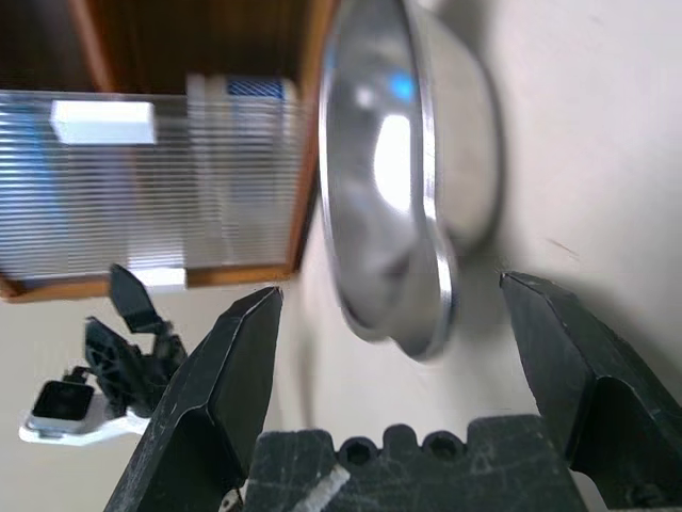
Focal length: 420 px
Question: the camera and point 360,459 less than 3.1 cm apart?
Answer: No

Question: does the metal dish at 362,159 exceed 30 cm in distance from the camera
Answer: No

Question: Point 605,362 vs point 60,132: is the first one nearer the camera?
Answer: Yes

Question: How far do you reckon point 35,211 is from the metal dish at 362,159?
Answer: Roughly 31.2 cm

